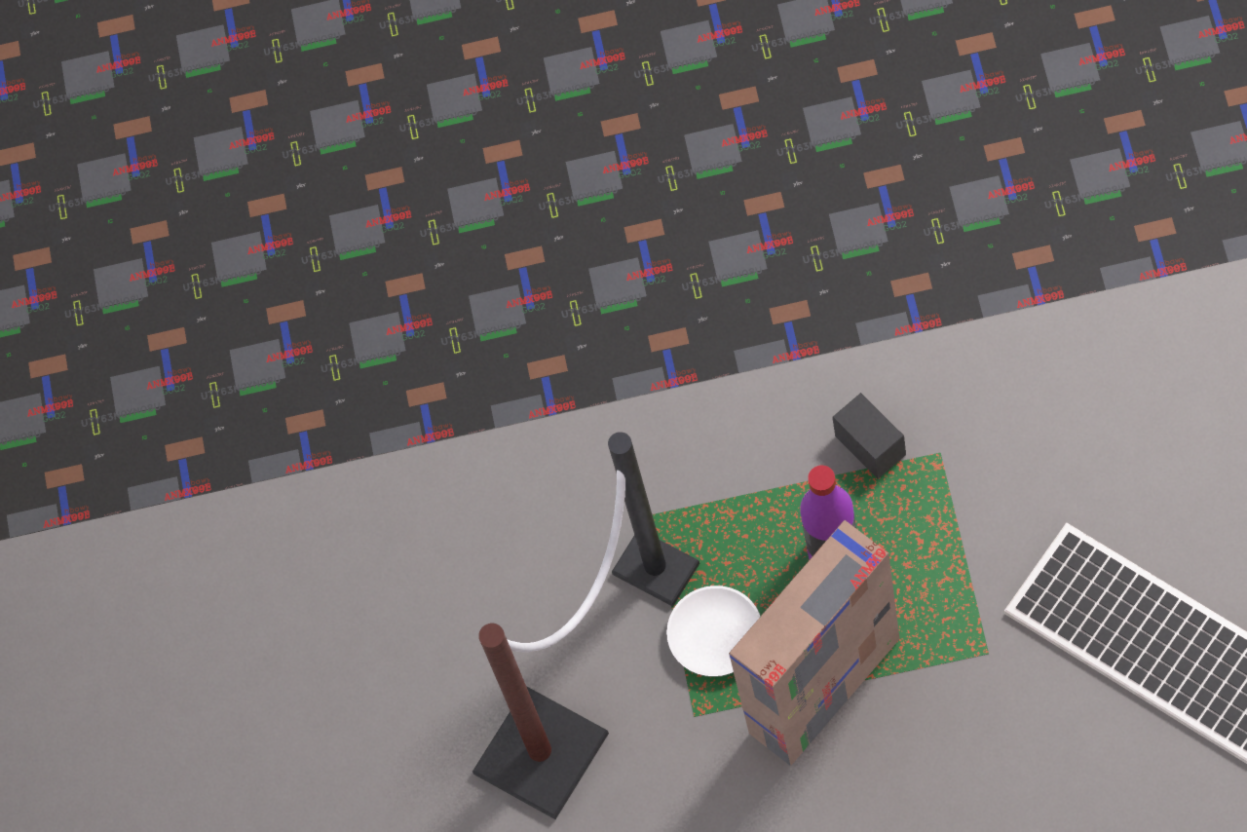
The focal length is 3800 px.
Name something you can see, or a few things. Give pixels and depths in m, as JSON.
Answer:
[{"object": "bowl", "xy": [709, 628], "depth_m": 4.396}, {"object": "box", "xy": [816, 642], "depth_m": 4.101}]

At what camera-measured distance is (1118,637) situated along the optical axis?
4.324 meters

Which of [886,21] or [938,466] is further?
[886,21]

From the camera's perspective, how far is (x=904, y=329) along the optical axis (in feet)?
17.783

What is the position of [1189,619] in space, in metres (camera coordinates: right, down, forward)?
(0.644, 0.231, 4.324)

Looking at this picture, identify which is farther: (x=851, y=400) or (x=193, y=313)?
(x=193, y=313)

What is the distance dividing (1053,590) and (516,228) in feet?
4.729

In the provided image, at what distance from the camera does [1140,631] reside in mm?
4324

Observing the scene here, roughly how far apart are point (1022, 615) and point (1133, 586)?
0.430 ft

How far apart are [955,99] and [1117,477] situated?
4.130 ft

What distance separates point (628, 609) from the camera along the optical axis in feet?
14.505

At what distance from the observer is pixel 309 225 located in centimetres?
559.0

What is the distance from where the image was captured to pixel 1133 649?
431.7 centimetres

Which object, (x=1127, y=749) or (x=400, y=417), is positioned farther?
(x=400, y=417)

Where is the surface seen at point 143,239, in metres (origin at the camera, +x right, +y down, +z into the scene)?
(-0.709, -0.261, 5.612)

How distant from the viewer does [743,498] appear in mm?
4459

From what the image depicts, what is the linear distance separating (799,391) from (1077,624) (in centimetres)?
44.3

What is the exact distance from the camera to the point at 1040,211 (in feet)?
17.942
